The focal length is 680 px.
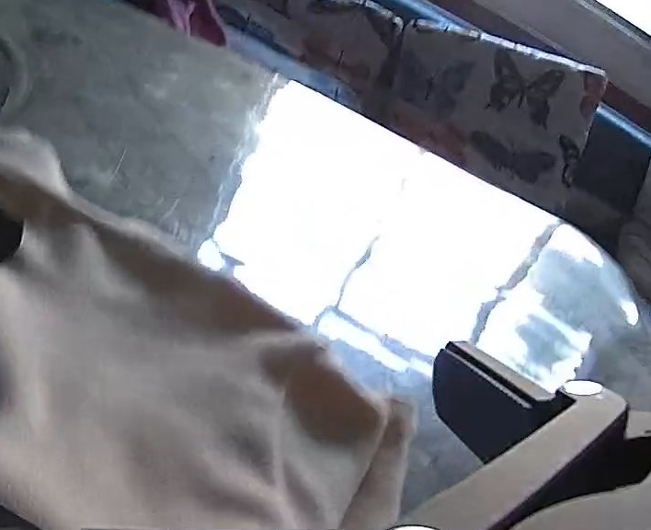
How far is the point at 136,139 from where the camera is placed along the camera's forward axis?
14.20 inches

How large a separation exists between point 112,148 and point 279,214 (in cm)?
9.6

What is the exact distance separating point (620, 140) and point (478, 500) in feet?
7.070

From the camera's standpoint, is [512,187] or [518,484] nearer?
[518,484]

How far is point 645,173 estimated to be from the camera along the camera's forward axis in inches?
78.82

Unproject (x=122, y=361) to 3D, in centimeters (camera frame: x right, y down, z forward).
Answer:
(-5.6, 2.8, 18.4)

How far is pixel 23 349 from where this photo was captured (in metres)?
0.161

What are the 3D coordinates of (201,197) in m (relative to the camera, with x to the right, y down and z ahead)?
(-0.062, -0.034, 0.340)

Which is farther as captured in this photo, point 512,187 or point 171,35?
point 512,187

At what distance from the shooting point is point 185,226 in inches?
12.08

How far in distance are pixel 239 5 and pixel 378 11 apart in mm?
387

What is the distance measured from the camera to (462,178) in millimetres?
601

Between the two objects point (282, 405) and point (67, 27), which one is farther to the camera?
point (67, 27)

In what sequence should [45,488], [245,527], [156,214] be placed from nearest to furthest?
[45,488], [245,527], [156,214]

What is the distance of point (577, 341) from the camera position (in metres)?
0.419

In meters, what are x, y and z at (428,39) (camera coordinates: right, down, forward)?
(0.300, -0.614, 1.812)

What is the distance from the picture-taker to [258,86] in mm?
549

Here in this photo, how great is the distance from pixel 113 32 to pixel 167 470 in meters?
0.427

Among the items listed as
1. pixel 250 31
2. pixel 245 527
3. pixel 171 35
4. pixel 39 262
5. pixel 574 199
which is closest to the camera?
pixel 245 527

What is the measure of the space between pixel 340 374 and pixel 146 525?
9.1 cm

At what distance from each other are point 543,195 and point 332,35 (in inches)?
29.69

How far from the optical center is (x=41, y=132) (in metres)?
0.313

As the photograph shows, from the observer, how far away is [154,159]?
13.79 inches
